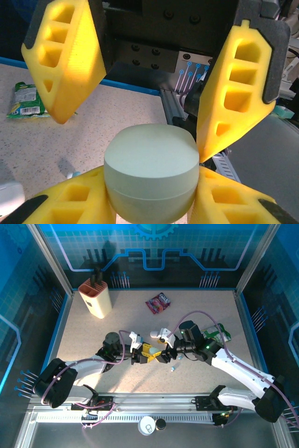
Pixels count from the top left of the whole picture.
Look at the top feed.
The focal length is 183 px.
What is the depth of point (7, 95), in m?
0.443
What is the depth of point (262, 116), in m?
0.074
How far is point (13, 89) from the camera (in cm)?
47.4
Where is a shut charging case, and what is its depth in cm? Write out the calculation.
Pixel: (149, 163)
Opposite edges: (104, 173), (198, 173)
Apparent span = 198 - 104 = 94 px
True span ≈ 3.6 cm
Distance from the camera = focal length · true span / apparent span = 183 · 3.6 / 94 = 7.0 cm
